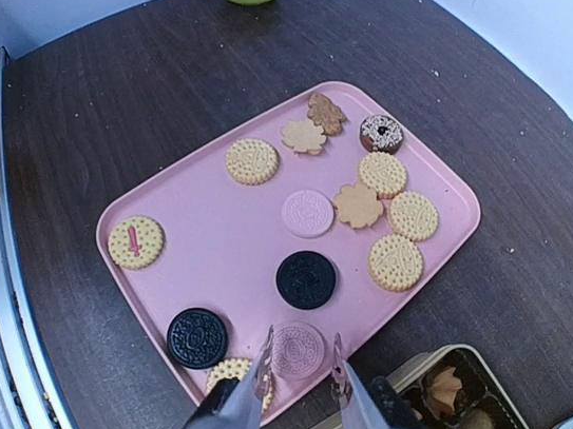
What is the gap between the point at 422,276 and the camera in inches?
11.16

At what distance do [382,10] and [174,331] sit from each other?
0.530 metres

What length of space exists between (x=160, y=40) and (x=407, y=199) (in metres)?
0.370

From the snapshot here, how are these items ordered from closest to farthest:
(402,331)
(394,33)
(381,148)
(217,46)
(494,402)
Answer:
(494,402), (402,331), (381,148), (217,46), (394,33)

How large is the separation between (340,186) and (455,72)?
0.269 m

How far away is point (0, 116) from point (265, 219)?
381 mm

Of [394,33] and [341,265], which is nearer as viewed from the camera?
[341,265]

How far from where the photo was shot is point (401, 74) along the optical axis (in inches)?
16.20

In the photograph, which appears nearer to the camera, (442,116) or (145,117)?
(145,117)

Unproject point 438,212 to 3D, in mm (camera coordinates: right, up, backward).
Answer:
(143, 1, -317)

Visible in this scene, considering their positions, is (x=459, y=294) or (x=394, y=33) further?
(x=394, y=33)

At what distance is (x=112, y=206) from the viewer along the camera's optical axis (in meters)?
0.291

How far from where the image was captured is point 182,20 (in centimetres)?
44.4

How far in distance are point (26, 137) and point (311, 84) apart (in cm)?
34.3

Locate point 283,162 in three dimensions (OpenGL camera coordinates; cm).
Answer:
(-0.3, 4.8, -33.2)

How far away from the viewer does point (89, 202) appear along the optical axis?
0.304m

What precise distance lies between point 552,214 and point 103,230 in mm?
462

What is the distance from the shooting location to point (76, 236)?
288 mm

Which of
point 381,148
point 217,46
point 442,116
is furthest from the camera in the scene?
point 217,46

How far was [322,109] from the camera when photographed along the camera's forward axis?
1.158 ft

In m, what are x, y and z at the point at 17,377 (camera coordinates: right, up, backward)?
(-0.230, -0.141, -0.224)

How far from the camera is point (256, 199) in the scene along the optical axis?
312mm

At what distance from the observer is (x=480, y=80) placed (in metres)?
0.425
